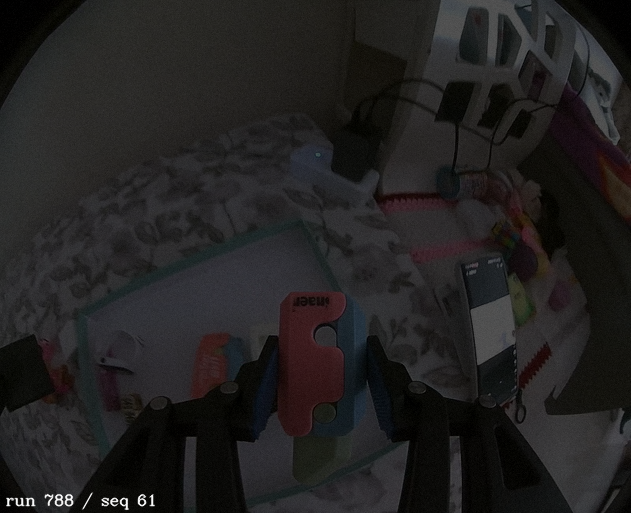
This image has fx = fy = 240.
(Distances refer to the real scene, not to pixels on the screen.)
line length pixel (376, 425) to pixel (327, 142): 40.5 centimeters
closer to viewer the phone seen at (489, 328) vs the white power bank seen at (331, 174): the phone
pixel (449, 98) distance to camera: 22.5 centimeters
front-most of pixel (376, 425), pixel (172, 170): pixel (376, 425)
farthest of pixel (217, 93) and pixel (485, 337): pixel (217, 93)
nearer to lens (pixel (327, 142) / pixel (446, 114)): pixel (446, 114)
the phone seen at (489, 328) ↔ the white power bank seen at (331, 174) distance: 25.1 centimeters
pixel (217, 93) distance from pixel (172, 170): 17.6 centimeters
